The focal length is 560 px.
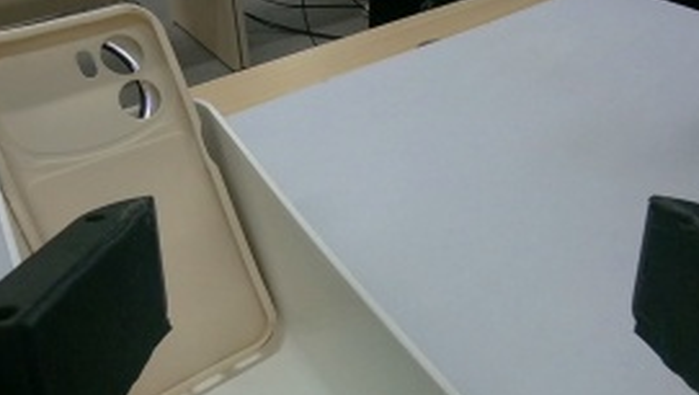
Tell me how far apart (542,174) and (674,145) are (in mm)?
109

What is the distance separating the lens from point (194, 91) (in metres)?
0.512

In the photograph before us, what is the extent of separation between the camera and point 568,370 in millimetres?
268

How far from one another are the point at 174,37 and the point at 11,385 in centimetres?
218.8

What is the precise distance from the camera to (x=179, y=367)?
0.256m

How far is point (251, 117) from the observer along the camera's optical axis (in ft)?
1.451

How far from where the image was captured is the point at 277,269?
25.6cm

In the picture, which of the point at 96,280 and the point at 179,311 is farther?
the point at 179,311

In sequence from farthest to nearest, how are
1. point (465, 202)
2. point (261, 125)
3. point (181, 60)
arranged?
point (181, 60) > point (261, 125) > point (465, 202)

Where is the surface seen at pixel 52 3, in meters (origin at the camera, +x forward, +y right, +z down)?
(1.455, -0.776, -0.507)

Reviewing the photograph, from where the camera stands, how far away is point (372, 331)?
186 millimetres

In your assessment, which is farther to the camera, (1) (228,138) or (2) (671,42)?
(2) (671,42)

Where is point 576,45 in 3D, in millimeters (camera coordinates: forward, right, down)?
(526, 216, -145)

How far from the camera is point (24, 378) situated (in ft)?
0.204

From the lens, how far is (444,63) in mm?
501

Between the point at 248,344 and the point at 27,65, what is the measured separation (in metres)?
0.156

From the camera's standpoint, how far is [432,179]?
381 mm

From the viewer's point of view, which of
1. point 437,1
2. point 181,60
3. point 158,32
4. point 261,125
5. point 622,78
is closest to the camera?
point 158,32

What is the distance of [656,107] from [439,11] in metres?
0.283

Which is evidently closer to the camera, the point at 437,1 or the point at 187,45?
the point at 437,1

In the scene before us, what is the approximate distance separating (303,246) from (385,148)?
8.17 inches

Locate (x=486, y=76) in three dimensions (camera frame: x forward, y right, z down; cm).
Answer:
(48.5, 11.9, -10.6)

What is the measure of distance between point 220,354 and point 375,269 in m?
0.099
